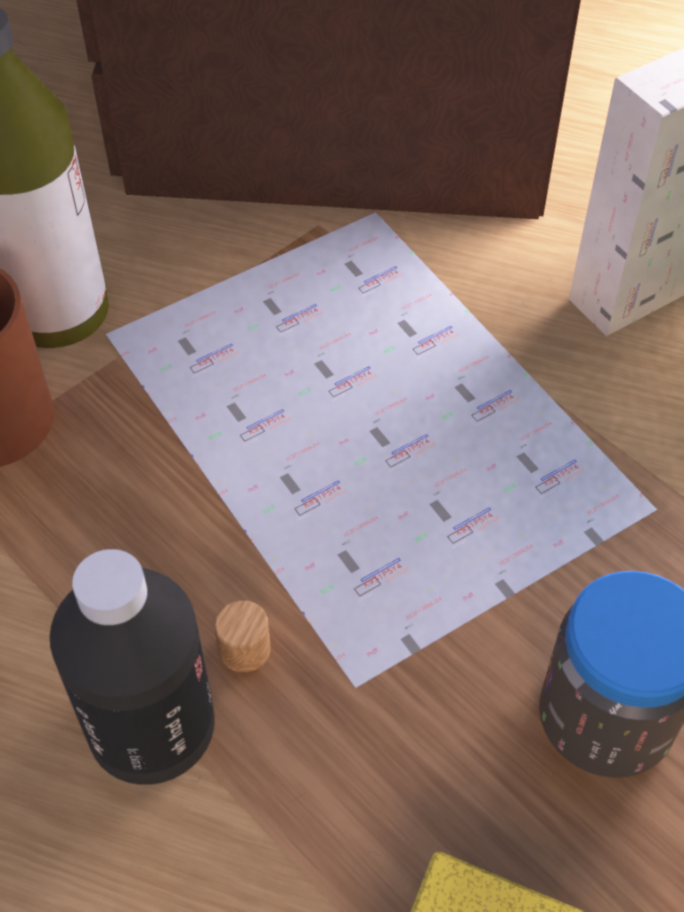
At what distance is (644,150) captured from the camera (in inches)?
27.40

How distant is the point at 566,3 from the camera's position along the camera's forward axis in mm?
739

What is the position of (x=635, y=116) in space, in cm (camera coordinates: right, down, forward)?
(16.1, -18.6, 69.0)

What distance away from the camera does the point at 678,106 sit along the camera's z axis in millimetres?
675

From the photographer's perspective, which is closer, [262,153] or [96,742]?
[96,742]

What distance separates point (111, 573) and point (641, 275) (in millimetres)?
409

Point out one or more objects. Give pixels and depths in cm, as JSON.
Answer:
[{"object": "cylinder", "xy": [242, 636], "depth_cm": 65.3}]

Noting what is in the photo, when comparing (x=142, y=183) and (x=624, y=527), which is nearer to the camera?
(x=624, y=527)

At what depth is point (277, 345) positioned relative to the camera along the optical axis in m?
0.809

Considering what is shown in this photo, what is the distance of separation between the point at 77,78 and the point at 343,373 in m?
0.360

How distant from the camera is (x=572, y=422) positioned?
2.533 ft

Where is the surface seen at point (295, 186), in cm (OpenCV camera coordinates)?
(-3.2, -18.7, 87.3)

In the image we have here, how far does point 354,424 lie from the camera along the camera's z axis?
77.2 centimetres

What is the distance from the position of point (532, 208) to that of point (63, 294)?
0.326 m

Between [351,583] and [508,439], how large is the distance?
13.9 cm

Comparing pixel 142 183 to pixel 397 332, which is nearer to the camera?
pixel 397 332

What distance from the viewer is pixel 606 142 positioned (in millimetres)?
722

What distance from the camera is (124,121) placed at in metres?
0.840
